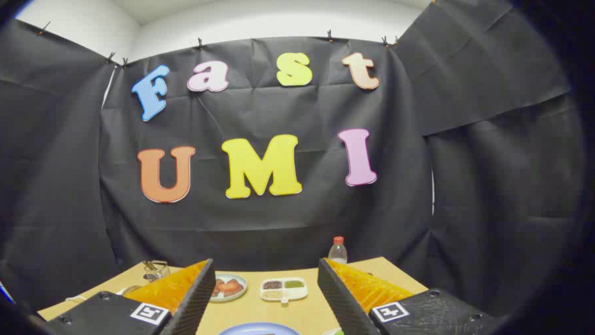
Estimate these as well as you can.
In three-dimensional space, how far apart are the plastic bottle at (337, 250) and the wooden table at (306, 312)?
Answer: 9.7 in.
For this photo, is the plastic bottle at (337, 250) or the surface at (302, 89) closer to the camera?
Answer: The plastic bottle at (337, 250).
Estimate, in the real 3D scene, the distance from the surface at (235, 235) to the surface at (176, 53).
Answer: 49.9 in.
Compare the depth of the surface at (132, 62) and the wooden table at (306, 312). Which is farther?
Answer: The surface at (132, 62).
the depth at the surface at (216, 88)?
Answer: 38.0 in.
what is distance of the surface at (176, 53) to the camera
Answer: 38.3 in.
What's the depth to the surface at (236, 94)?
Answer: 38.5 in.
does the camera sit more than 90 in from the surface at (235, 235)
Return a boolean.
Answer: False
